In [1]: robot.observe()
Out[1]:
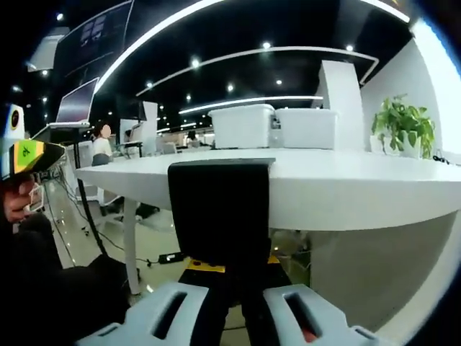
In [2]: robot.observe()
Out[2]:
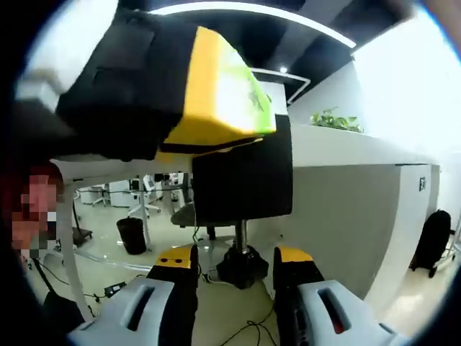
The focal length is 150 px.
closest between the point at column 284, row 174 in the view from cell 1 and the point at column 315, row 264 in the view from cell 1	The point at column 284, row 174 in the view from cell 1.
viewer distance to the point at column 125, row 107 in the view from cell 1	137.8 centimetres.
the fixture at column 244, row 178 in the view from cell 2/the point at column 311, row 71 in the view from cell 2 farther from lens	The point at column 311, row 71 in the view from cell 2.
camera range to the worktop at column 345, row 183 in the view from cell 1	5.1 centimetres.
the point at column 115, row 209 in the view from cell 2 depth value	214.3 centimetres.
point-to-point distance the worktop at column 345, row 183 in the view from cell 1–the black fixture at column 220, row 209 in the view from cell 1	5.6 centimetres.
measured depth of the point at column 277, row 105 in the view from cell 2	310.9 centimetres.
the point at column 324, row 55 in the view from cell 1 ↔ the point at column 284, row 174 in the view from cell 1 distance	383.7 centimetres.
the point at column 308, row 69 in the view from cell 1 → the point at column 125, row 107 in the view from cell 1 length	398.0 centimetres.
